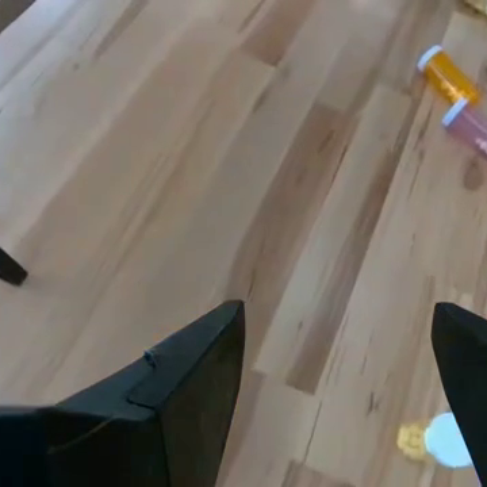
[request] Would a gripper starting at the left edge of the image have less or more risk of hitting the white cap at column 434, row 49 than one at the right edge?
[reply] less
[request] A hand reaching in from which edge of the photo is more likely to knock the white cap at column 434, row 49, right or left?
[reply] right
